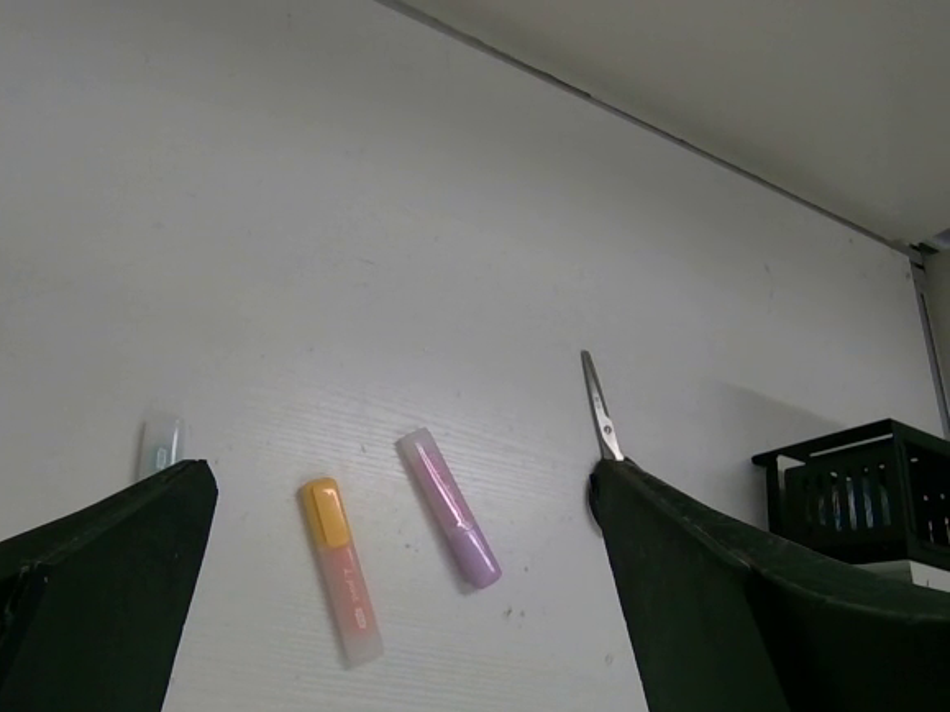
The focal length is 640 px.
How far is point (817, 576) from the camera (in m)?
0.080
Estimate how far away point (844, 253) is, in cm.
76.4
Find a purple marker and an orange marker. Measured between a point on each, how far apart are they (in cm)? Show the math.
Purple marker: pixel (478, 565), depth ~ 43.6 cm
Orange marker: pixel (324, 509), depth ~ 40.8 cm
Gap across the image ~ 10.9 cm
Depth gap = 43.6 - 40.8 = 2.8 cm
Straight-line distance = sqrt(gap across the image**2 + depth gap**2) = sqrt(10.9**2 + 2.8**2) = 11.3 cm
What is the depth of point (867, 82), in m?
0.628
